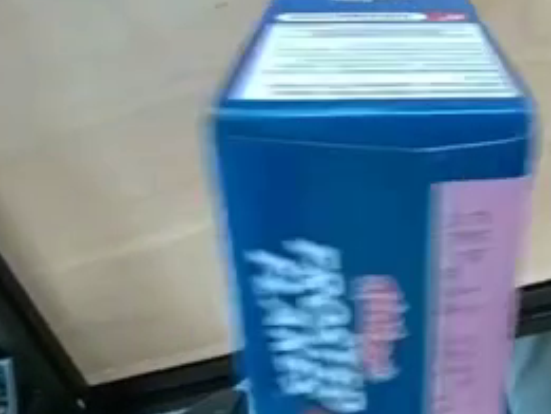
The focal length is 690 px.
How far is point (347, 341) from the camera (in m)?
0.106
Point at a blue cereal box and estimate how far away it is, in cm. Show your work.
Position in the image: (374, 237)
Opposite edges: (222, 222), (526, 222)
Size in the image = 526 - 222 = 304 px
Real size: about 4.2 cm
Distance from the camera = focal length * real size / size in the image = 690 * 4.2 / 304 = 9.5 cm
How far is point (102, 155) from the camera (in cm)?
21.8
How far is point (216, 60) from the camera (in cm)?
20.0
